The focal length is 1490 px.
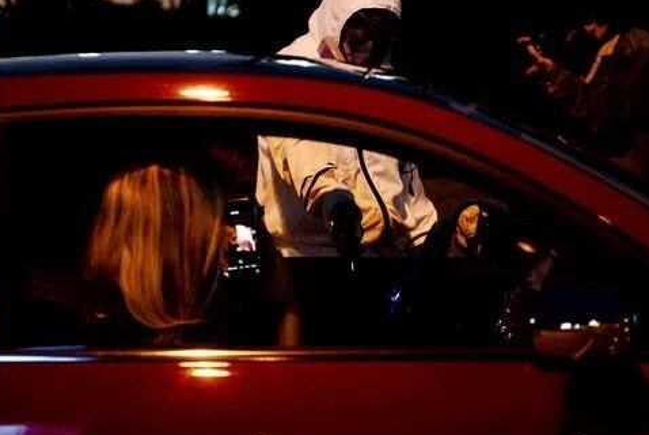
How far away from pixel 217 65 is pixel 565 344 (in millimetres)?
864

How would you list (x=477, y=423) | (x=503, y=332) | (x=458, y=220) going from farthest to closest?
(x=458, y=220), (x=503, y=332), (x=477, y=423)

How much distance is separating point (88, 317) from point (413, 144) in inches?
28.4

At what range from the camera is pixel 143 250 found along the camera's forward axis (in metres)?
2.94

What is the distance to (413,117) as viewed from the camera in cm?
271

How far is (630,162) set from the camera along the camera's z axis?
275 inches

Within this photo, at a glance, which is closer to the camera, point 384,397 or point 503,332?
point 384,397

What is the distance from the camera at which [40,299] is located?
2.78 metres

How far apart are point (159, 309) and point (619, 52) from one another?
454 cm

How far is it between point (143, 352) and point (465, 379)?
1.85 feet

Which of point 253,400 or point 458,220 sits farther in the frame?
point 458,220

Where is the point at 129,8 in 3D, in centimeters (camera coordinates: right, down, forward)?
(-213, -228, 1631)

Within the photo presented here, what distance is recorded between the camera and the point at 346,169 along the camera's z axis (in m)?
3.82

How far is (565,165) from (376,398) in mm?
557

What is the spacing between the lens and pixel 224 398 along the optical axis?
2556 millimetres

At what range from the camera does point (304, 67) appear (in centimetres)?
294

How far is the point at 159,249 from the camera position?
296 cm

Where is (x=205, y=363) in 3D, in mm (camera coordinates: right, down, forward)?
(-207, 254, 2594)

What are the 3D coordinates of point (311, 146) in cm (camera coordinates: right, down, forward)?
(-3, -18, 374)

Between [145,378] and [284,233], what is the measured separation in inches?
60.4

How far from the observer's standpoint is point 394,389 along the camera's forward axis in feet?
8.45

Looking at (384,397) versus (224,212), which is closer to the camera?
(384,397)

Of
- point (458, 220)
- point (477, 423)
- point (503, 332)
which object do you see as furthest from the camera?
point (458, 220)
